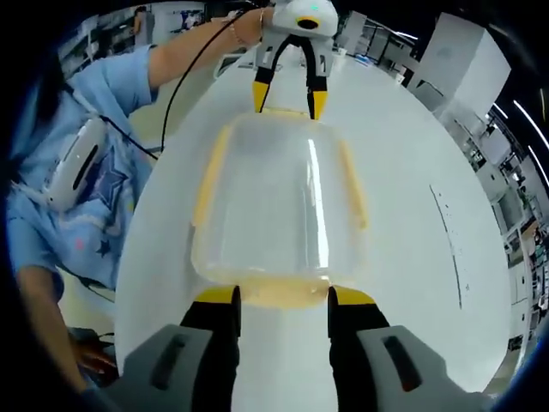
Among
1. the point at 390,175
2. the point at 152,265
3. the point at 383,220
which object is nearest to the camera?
the point at 152,265

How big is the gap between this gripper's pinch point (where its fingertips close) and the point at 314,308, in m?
0.079

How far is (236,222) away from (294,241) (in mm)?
75

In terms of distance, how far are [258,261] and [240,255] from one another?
2.2cm

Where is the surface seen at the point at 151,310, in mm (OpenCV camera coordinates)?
(-155, 118, 142)

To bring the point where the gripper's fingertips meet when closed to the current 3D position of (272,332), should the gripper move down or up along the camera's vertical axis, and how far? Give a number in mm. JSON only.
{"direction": "down", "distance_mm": 76}

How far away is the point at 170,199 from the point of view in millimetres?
219

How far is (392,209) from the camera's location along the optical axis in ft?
0.888

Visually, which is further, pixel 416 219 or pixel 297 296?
pixel 416 219

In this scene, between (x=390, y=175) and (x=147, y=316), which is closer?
(x=147, y=316)

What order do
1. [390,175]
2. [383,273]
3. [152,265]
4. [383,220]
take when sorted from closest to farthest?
[152,265]
[383,273]
[383,220]
[390,175]

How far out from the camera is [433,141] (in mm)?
497

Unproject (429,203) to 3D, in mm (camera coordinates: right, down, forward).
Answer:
(312, -11, 300)

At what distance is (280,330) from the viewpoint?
16.1cm

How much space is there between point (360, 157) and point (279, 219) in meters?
0.216

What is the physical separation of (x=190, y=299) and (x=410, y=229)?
340 millimetres

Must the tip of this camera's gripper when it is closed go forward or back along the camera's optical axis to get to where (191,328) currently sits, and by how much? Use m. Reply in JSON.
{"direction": "back", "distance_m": 0.071}

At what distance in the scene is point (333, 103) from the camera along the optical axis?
438mm

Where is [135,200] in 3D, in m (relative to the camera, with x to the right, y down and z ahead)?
(-0.320, -0.018, 0.291)

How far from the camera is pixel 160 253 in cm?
18.0

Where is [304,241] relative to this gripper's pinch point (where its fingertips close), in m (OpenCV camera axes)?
(0.013, -0.015, 0.091)

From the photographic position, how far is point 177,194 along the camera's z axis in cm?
22.5

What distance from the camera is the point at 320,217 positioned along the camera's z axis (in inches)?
9.43

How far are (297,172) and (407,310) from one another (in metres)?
0.269

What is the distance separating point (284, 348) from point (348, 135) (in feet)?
1.314

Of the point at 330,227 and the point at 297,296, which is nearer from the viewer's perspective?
the point at 297,296

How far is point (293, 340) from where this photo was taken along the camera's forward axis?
15.7 cm
